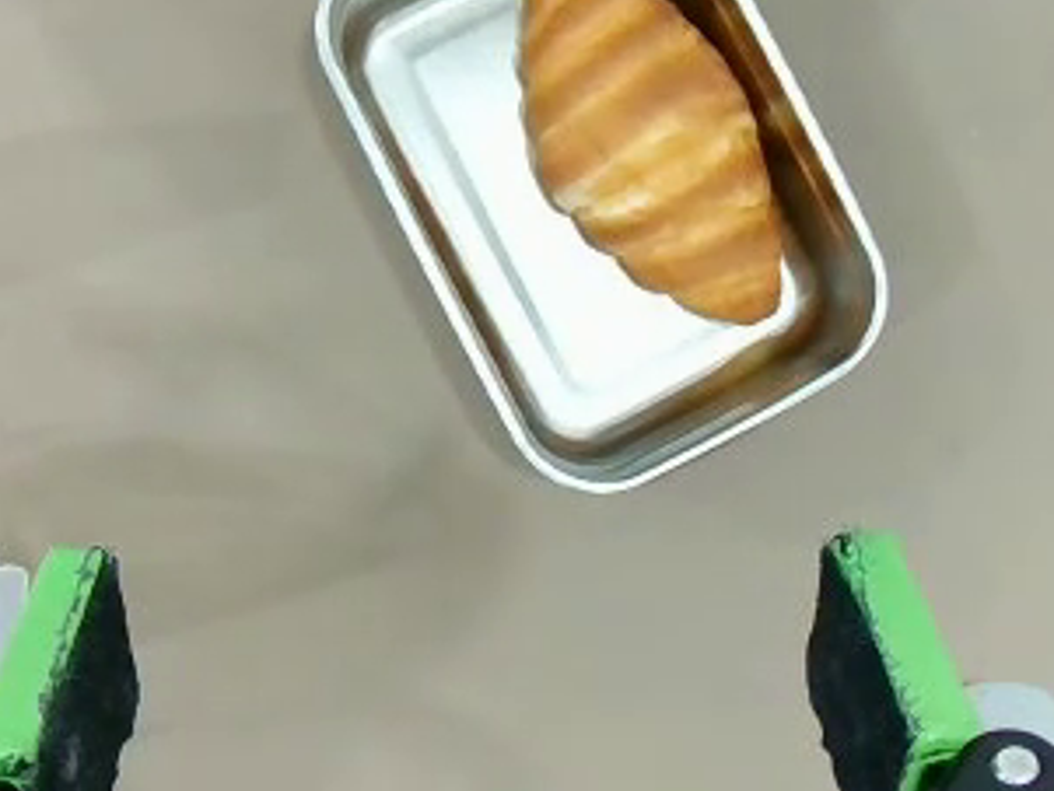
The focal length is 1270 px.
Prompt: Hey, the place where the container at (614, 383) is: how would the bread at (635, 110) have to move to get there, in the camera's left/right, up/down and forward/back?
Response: Left by 0.1 centimeters, down by 9.0 centimeters and forward by 3.6 centimeters.

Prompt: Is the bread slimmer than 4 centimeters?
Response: No.

